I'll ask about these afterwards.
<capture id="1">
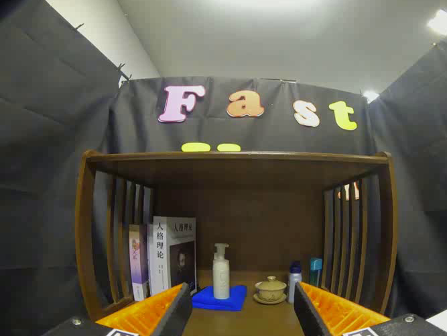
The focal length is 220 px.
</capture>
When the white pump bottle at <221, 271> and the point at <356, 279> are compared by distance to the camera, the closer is the point at <356, 279>.
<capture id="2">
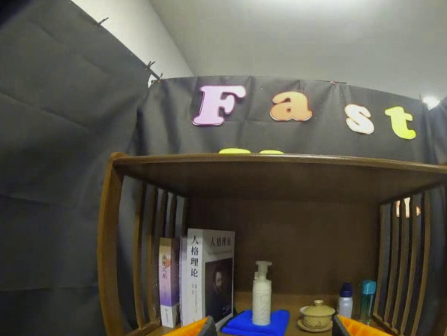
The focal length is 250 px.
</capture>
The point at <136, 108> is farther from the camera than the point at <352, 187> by nine hundred six millimetres.
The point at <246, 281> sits five hundred seventy-four millimetres from the camera.
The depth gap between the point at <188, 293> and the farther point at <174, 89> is one thousand thirteen millimetres.
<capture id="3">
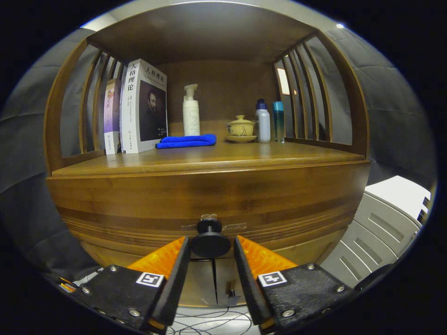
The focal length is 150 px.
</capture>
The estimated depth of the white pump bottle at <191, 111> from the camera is three hundred sixty-four millimetres.
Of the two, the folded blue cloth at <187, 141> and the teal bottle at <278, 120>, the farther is the teal bottle.
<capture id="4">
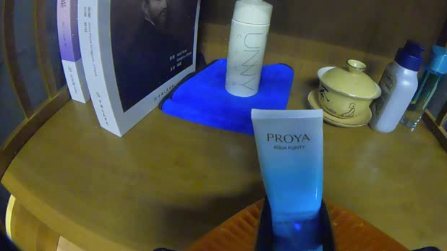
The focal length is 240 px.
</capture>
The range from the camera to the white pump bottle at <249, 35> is two hundred twenty-six millimetres.
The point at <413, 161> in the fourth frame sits two hundred eight millimetres from the camera.
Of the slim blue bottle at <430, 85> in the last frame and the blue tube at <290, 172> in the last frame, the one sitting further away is the slim blue bottle.
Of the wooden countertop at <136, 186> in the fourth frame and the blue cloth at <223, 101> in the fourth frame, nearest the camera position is the wooden countertop.
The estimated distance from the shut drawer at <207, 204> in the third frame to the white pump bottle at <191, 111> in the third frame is three hundred two millimetres.
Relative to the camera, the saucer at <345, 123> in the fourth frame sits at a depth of two hundred forty-five millimetres.
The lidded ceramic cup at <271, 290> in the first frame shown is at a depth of four hundred forty-two millimetres.
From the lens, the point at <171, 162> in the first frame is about three hundred fifty-nine millimetres away.
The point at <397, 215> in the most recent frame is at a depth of one hundred fifty-eight millimetres.
